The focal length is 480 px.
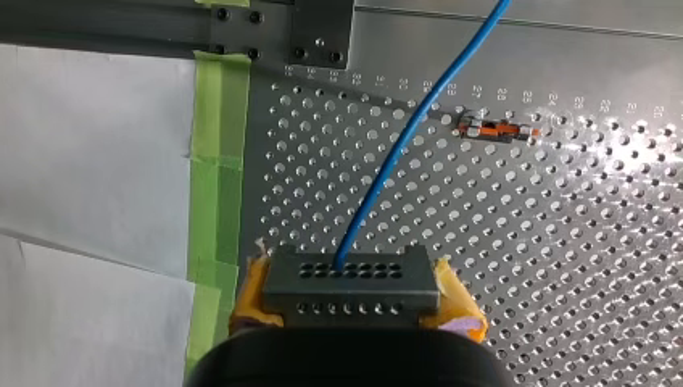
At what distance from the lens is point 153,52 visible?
1.450 ft

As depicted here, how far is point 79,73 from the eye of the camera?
17.97 inches

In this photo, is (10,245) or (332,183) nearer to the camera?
(332,183)

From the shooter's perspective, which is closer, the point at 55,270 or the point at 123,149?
the point at 123,149

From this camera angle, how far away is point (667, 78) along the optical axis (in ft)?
1.232

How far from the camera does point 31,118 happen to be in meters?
0.475

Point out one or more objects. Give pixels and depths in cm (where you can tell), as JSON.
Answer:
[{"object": "orange-tipped clip", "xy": [495, 128]}, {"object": "cable", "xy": [387, 162]}, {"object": "tape", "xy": [218, 121], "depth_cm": 43.9}]

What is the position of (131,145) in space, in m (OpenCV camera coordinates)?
(-0.201, -0.058, 0.460)

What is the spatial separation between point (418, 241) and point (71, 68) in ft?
1.182

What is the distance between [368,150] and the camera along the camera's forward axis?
423 millimetres

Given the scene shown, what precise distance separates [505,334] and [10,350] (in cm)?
53.1

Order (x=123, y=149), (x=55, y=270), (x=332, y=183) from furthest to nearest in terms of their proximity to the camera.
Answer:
(x=55, y=270)
(x=123, y=149)
(x=332, y=183)

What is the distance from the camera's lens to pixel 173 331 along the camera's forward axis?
0.492 metres

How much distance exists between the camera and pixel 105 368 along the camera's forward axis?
0.521 m

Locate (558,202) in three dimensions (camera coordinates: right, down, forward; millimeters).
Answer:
(180, -4, 407)

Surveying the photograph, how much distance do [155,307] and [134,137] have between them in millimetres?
169

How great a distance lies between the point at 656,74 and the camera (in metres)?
0.376

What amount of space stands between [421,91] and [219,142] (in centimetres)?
18.6
